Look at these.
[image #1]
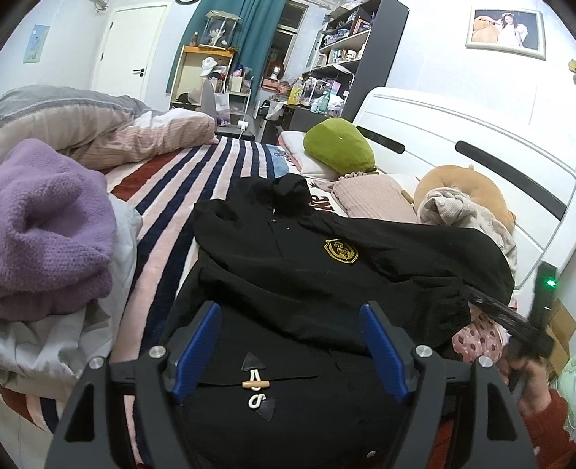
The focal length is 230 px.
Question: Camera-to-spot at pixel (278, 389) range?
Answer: 22.7 centimetres

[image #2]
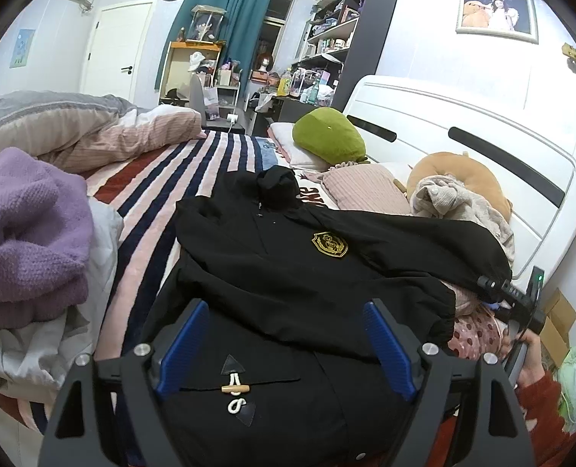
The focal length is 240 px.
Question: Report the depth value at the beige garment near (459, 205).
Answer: 45.1 centimetres

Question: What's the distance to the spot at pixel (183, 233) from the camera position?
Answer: 37.6 centimetres

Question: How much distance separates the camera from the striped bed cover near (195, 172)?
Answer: 71.5 centimetres

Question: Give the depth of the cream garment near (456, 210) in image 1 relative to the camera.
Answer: 46.8 centimetres

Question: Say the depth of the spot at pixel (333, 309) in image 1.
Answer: 34.8 centimetres

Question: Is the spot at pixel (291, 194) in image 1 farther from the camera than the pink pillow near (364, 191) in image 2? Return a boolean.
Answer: False

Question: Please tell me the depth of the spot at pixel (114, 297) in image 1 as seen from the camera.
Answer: 22.0 centimetres

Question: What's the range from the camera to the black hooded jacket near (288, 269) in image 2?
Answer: 39.4 centimetres

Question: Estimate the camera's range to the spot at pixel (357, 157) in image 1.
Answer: 91.8 centimetres

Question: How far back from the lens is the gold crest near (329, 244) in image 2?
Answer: 53.2 centimetres

